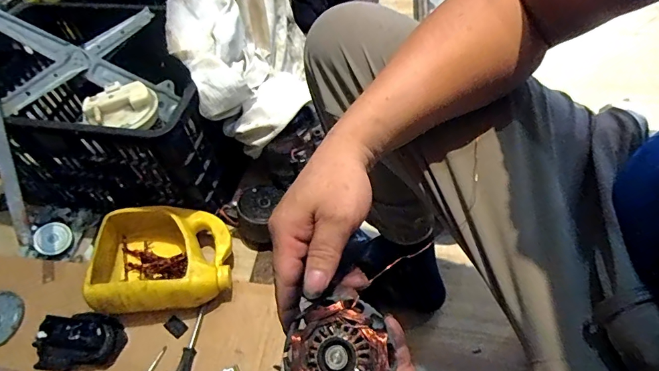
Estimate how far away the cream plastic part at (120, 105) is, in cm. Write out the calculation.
Opposite edges: (82, 105), (158, 105)
Actual size ≈ 12.9 cm
Apparent size = 158 - 82 = 76 px
Focal length ≈ 400 px
Depth = focal length * actual size / apparent size = 400 * 12.9 / 76 = 67.9 cm
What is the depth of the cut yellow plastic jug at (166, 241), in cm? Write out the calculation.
Opposite edges: (83, 281), (231, 280)
Actual size ≈ 26.4 cm
Apparent size = sqrt((231 - 83)^2 + (281 - 280)^2) = 148 px
Depth = focal length * actual size / apparent size = 400 * 26.4 / 148 = 71.4 cm
